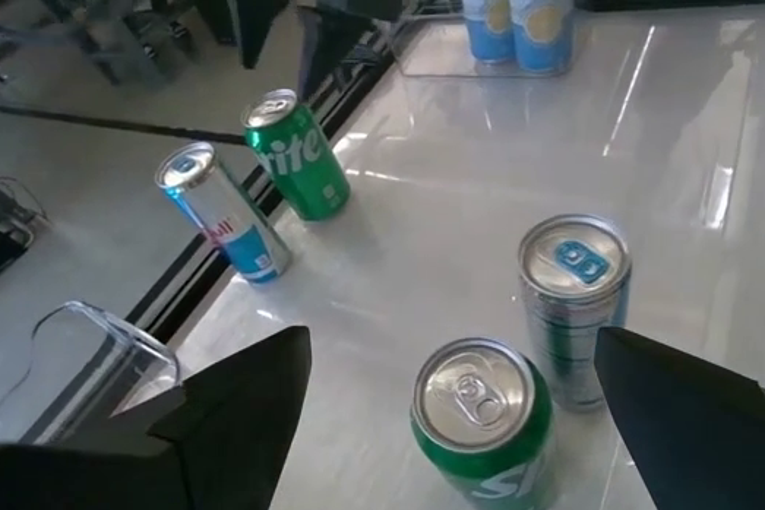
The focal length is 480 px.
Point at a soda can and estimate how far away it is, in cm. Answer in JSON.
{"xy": [195, 180], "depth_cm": 36.7}
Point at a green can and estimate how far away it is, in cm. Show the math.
Position in the image: (285, 138)
Edges: (260, 100), (335, 212)
Apparent size = √((335 − 260)² + (212 − 100)²) = 135 px
True size ≈ 12.8 cm
Depth = focal length × true size / apparent size = 480 × 12.8 / 135 = 45.5 cm
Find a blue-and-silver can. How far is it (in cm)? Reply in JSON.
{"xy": [499, 46], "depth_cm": 54.8}
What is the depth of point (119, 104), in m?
3.312
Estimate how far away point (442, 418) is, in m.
0.204
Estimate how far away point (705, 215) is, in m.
0.372
